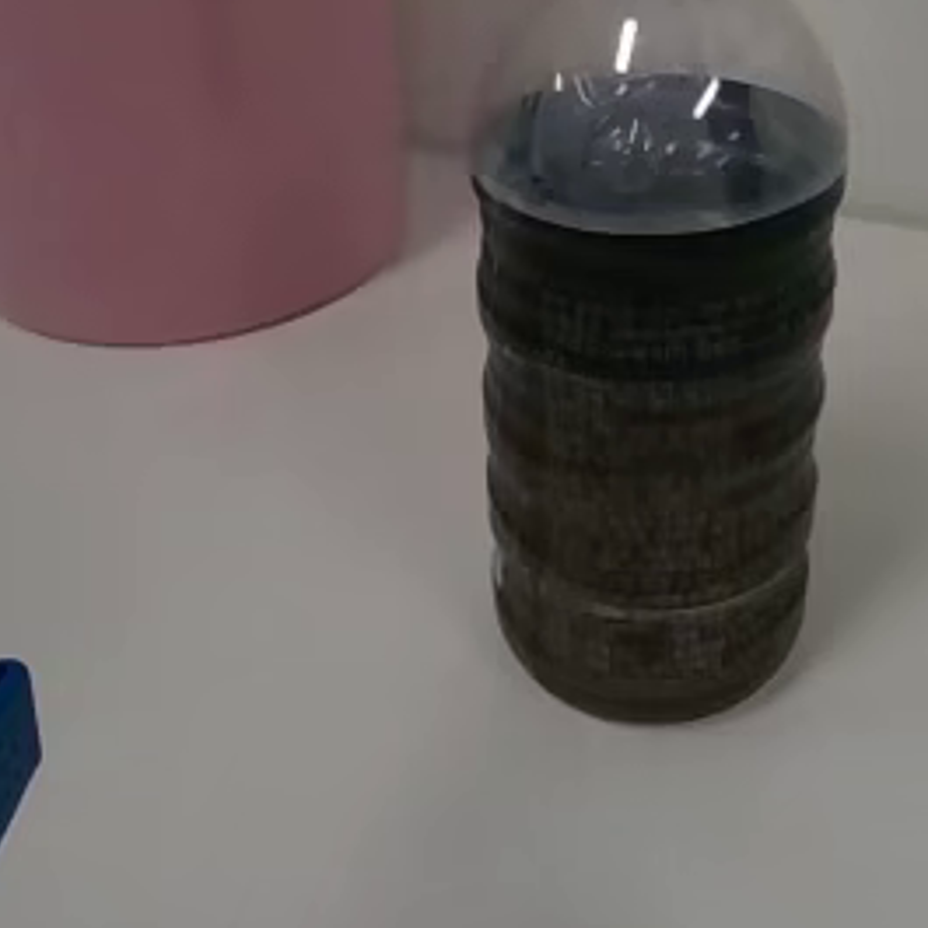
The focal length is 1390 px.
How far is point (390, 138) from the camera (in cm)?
45.3
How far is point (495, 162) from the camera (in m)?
0.241
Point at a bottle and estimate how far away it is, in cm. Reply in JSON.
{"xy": [660, 183], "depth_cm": 22.7}
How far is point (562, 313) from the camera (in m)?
0.242
